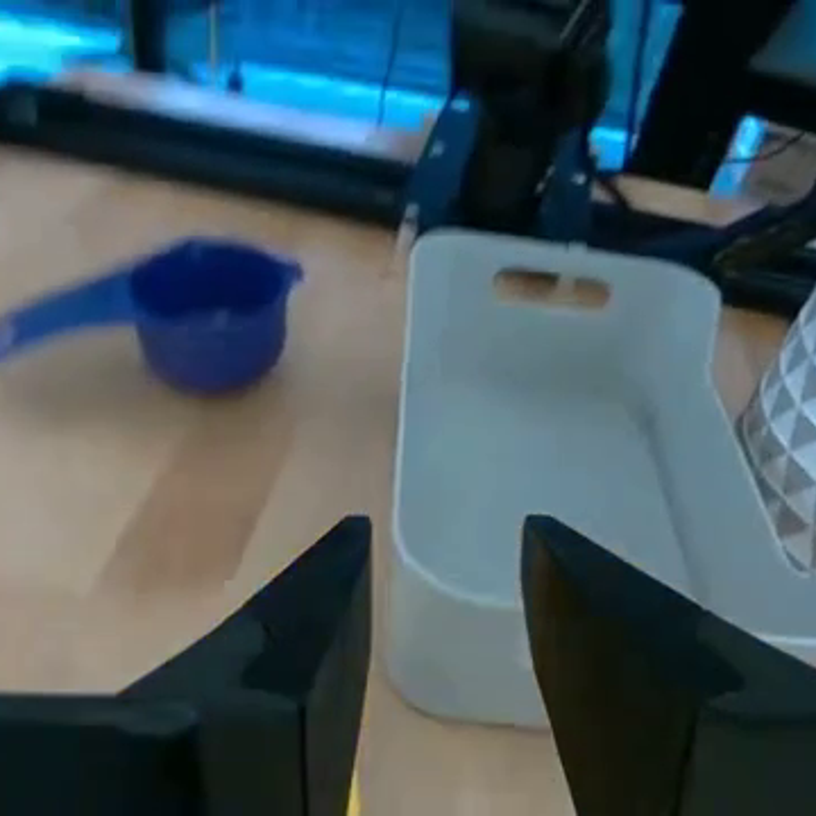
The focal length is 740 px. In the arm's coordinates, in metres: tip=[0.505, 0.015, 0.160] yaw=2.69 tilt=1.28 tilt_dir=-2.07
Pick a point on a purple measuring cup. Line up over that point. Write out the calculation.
Purple measuring cup: pixel (200, 295)
Spot straight below the gripper: below the picture
Gap right in the picture ≈ -0.085 m
Gap up in the picture ≈ 0.256 m
Picture right, in the arm's axes = (cos(yaw), sin(yaw)) = (cos(2.69), sin(2.69)) = (-0.900, 0.436)
Picture up, in the arm's axes = (-sin(yaw), cos(yaw)) = (-0.436, -0.900)
Move = gap right · picture right + gap up · picture up = -0.085 · (-0.900, 0.436) + 0.256 · (-0.436, -0.900) = (-0.035, -0.267) m
Goal = tip + move = (0.505, 0.015) + (-0.035, -0.267) = (0.470, -0.252) m
Distance to move = √((-0.035)² + (-0.267)²) = 0.269 m
Lined up to begin with (within 0.02 m)? 0.269 ≥ 0.02, so no
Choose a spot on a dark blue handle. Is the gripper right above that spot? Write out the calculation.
Dark blue handle: pixel (94, 304)
Spot straight below the gripper: below the picture
Gap right in the picture ≈ -0.125 m
Gap up in the picture ≈ 0.216 m
Picture right, in the arm's axes = (cos(yaw), sin(yaw)) = (cos(2.69), sin(2.69)) = (-0.900, 0.436)
Picture up, in the arm's axes = (-sin(yaw), cos(yaw)) = (-0.436, -0.900)
Move = gap right · picture right + gap up · picture up = -0.125 · (-0.900, 0.436) + 0.216 · (-0.436, -0.900) = (0.018, -0.249) m
Goal = tip + move = (0.505, 0.015) + (0.018, -0.249) = (0.523, -0.234) m
Distance to move = √(0.018² + (-0.249)²) = 0.250 m
Lined up (within 0.02 m)? 0.250 ≥ 0.02, so no
